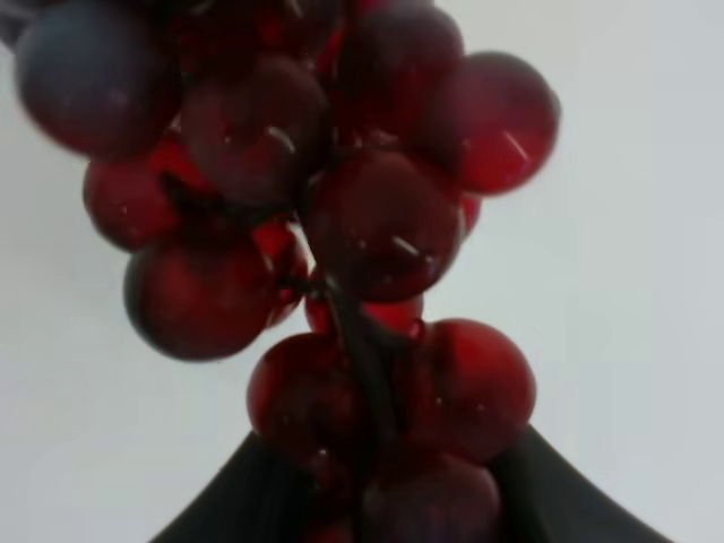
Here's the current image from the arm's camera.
**Question:** How far back from the lens is point (137,53)? Round it.
**Answer:** 8 centimetres

**Question:** If I drew a straight line from point (137,53) to point (641,493), how long would it be? Round it.
**Answer:** 26 centimetres

**Question:** Judging from the image, how far is point (583,206) from point (84,470)? Round it.
**Answer:** 17 centimetres

**Question:** which one closer to camera, point (690,28) or point (179,424)?
**Answer:** point (690,28)

**Question:** How much farther than point (583,206) is point (641,493) from the camera? Round it.
**Answer:** 7 centimetres

**Question:** Along the viewing direction, how far away is point (665,96)? Round it.
**Answer:** 19 centimetres

**Question:** How far from point (665,96) is point (179,424)? Round it.
**Answer:** 17 centimetres

